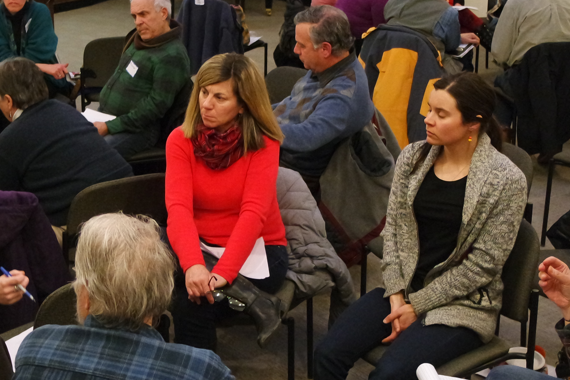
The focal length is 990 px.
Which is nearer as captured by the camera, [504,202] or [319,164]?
[504,202]

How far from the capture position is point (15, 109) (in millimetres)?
3677

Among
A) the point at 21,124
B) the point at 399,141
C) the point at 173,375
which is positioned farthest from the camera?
the point at 399,141

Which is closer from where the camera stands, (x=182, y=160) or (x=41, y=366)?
(x=41, y=366)

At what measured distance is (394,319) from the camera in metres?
2.98

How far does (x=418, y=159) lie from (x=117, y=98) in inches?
76.0

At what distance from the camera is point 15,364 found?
1.78 meters

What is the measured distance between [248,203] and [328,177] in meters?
0.72

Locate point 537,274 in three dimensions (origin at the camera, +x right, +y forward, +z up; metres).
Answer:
(0.71, 2.91, -0.24)

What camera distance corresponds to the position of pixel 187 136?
3278 millimetres

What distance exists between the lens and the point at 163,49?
4481 mm

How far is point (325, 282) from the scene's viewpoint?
11.0ft

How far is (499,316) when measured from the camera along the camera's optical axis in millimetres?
3065

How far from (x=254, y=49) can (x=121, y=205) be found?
4309mm

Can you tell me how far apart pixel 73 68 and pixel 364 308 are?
536cm

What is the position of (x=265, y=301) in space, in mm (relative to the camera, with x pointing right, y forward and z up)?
(-62, 3150, -352)

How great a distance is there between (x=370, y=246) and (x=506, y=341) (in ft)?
1.78

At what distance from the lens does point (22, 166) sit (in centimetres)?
361

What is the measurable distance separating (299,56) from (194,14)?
1605 millimetres

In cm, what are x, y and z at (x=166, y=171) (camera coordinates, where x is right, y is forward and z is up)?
(-40, 331, 6)

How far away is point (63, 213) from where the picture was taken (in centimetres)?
368

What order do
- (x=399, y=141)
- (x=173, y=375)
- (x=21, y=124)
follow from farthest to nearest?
(x=399, y=141) > (x=21, y=124) > (x=173, y=375)

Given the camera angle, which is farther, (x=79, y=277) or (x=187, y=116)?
(x=187, y=116)
